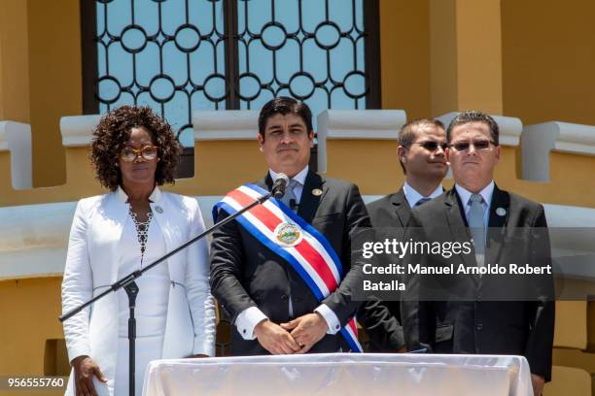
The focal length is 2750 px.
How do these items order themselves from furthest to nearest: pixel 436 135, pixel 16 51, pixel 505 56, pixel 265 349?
pixel 505 56 → pixel 16 51 → pixel 436 135 → pixel 265 349

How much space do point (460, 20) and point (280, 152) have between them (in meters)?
4.46

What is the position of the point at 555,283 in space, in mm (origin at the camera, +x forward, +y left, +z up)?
(16687, -1566, -522)

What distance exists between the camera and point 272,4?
19.2 m

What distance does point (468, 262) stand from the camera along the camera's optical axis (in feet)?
41.2

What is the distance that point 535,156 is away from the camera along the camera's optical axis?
680 inches

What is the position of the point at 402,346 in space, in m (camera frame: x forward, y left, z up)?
(12.75, -0.48, -0.69)

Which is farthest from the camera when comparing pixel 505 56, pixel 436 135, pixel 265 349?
pixel 505 56

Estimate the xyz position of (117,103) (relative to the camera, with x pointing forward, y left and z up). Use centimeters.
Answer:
(1900, 125, 65)

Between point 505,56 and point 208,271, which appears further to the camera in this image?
point 505,56

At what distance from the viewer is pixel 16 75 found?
17047 mm

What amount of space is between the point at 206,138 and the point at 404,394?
20.6 feet

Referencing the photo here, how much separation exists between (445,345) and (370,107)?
714cm

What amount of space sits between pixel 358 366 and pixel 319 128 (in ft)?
21.2

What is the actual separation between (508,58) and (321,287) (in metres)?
8.63

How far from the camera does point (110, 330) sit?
41.0ft

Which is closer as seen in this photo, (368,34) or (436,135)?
(436,135)

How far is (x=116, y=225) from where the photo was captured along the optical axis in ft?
42.1

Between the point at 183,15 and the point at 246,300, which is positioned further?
the point at 183,15

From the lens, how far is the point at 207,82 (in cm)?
1886

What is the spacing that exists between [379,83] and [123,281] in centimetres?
833

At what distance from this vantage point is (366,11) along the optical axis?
19.6m

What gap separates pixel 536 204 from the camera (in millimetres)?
12797
